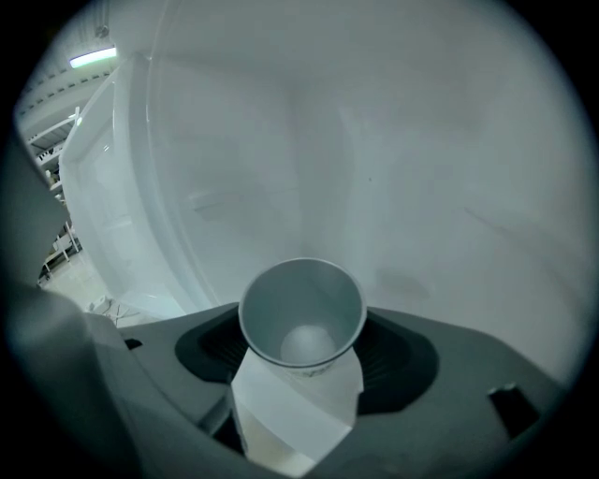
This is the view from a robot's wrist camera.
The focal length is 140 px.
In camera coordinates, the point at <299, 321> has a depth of 3.8in.
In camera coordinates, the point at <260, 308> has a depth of 3.2in.
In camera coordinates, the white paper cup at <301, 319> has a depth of 3.8in.
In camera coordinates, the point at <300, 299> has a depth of 3.7in.
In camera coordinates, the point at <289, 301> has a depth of 3.7in.
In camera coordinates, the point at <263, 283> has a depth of 3.3in.
